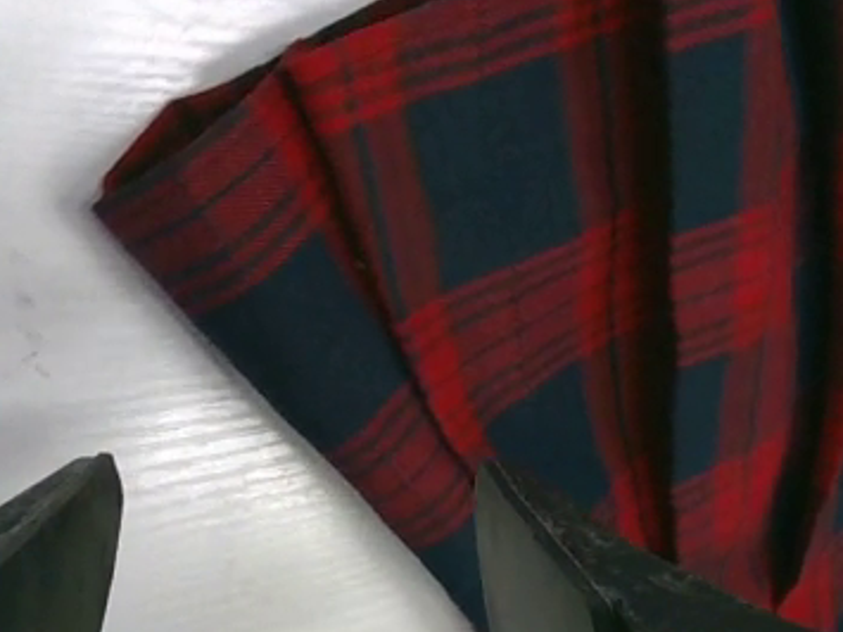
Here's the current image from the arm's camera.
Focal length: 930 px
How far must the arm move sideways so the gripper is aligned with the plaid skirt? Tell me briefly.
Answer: That's 0.089 metres right.
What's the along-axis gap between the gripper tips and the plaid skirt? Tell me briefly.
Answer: About 0.083 metres.
